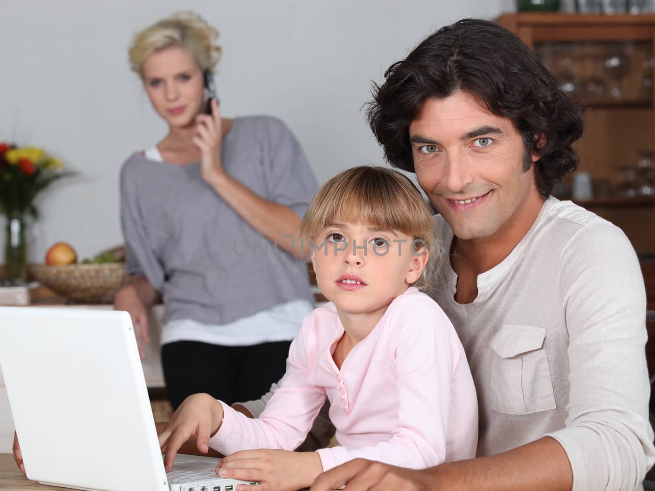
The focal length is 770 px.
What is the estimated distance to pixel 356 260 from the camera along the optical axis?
1.11 m

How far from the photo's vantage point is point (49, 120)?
3452mm

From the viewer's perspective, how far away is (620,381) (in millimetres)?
977

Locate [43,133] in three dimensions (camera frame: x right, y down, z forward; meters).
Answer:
(-1.27, -0.50, 3.45)

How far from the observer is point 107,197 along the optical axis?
3470mm

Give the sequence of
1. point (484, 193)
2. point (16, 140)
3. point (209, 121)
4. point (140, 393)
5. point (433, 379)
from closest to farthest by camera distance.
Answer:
point (140, 393), point (433, 379), point (484, 193), point (209, 121), point (16, 140)

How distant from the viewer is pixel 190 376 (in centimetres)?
211

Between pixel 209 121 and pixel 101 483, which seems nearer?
pixel 101 483

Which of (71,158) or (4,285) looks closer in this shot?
(4,285)

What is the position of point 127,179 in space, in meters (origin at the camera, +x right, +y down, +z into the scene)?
(-0.61, -0.20, 2.37)

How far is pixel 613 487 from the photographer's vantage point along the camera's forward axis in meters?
0.94

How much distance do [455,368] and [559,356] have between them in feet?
0.58

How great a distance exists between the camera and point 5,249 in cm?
282

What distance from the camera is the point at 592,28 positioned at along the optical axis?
347 cm

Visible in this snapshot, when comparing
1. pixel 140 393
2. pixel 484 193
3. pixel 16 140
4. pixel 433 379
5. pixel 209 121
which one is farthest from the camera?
pixel 16 140

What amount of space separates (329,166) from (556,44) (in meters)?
1.16

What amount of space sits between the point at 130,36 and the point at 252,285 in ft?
5.81

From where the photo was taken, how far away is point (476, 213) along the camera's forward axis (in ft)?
4.14

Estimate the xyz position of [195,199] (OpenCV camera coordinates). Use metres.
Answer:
(-0.39, -0.14, 2.29)

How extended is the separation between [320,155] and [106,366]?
2.75m

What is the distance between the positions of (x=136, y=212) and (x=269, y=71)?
4.55 ft

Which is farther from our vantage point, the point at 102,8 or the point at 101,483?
the point at 102,8

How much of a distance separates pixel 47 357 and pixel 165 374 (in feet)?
4.36
